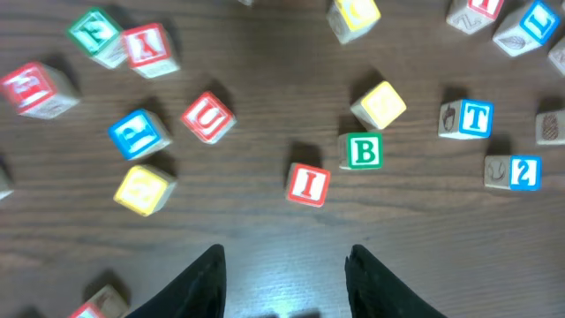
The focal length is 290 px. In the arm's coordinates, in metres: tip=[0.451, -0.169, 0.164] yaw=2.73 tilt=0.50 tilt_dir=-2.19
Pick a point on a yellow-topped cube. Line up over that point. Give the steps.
Yellow-topped cube: at (380, 107)
Spot straight below the gripper: (262, 201)
Gap right in the image ~ 0.095 m
Gap up in the image ~ 0.082 m
Image right, in the arm's axes = (cos(yaw), sin(yaw)) = (cos(2.73), sin(2.73)) = (-0.916, 0.400)
Image up, in the arm's axes = (-sin(yaw), cos(yaw)) = (-0.400, -0.916)
Move = gap right * image right + gap up * image up = 0.095 * (-0.916, 0.400) + 0.082 * (-0.400, -0.916) = (-0.120, -0.037) m
New position = tip + move = (0.451, -0.169) + (-0.120, -0.037) = (0.331, -0.206) m
Length of the move = sqrt((-0.120)**2 + (-0.037)**2) = 0.126 m
Lined up before the move (within 0.02 m)? 0.126 >= 0.02, so no
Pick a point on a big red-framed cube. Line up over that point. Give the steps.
Big red-framed cube: at (146, 39)
Spot straight below the gripper: (262, 201)
Gap right in the image ~ -0.093 m
Gap up in the image ~ 0.128 m
Image right, in the arm's axes = (cos(yaw), sin(yaw)) = (cos(2.73), sin(2.73)) = (-0.916, 0.400)
Image up, in the arm's axes = (-sin(yaw), cos(yaw)) = (-0.400, -0.916)
Move = gap right * image right + gap up * image up = -0.093 * (-0.916, 0.400) + 0.128 * (-0.400, -0.916) = (0.034, -0.154) m
New position = tip + move = (0.451, -0.169) + (0.034, -0.154) = (0.485, -0.323) m
Length of the move = sqrt(0.034**2 + (-0.154)**2) = 0.158 m
Lined up before the move (within 0.02 m)? 0.158 >= 0.02, so no
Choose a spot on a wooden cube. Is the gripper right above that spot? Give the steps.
Wooden cube: at (40, 92)
Spot straight below the gripper: (262, 201)
Gap right in the image ~ -0.172 m
Gap up in the image ~ 0.086 m
Image right, in the arm's axes = (cos(yaw), sin(yaw)) = (cos(2.73), sin(2.73)) = (-0.916, 0.400)
Image up, in the arm's axes = (-sin(yaw), cos(yaw)) = (-0.400, -0.916)
Move = gap right * image right + gap up * image up = -0.172 * (-0.916, 0.400) + 0.086 * (-0.400, -0.916) = (0.123, -0.148) m
New position = tip + move = (0.451, -0.169) + (0.123, -0.148) = (0.574, -0.317) m
Length of the move = sqrt(0.123**2 + (-0.148)**2) = 0.192 m
Lined up (within 0.02 m)? 0.192 >= 0.02, so no
